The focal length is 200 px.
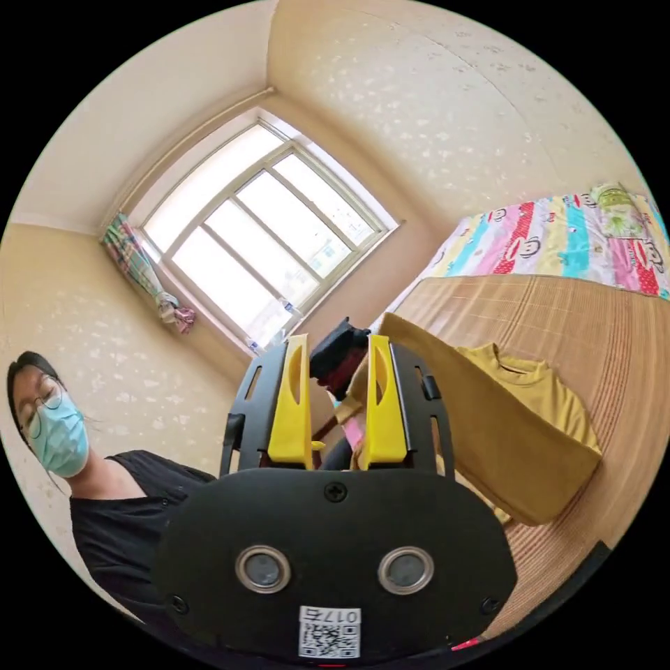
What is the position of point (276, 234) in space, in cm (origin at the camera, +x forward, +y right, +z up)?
(159.3, -55.4, 100.1)

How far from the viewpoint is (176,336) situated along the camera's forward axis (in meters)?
1.404

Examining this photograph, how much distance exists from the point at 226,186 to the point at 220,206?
0.726ft

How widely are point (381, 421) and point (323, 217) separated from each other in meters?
1.997

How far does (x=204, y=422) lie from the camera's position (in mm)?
1095

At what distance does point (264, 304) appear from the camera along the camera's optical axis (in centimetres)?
171.0

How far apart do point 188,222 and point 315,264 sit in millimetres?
1389

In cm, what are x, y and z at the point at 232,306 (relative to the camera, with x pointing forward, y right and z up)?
(164.9, -96.3, 34.5)

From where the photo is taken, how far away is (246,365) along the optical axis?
164.9 cm

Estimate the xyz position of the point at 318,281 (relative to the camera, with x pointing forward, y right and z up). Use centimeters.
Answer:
(174.2, -17.0, 56.6)

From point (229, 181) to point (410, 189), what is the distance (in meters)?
1.750

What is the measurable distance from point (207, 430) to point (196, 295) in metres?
1.203

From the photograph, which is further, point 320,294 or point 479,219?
point 320,294

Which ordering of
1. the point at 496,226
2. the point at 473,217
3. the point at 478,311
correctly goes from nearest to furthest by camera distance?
the point at 478,311
the point at 496,226
the point at 473,217

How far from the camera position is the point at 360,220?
5.735ft

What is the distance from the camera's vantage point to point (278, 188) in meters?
1.504

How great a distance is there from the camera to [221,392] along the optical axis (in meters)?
1.462

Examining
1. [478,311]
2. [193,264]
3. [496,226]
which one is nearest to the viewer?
[478,311]

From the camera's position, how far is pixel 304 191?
5.149 ft

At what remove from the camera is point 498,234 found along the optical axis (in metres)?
0.788

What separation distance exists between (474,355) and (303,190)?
6.564ft

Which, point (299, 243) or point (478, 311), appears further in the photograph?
point (299, 243)
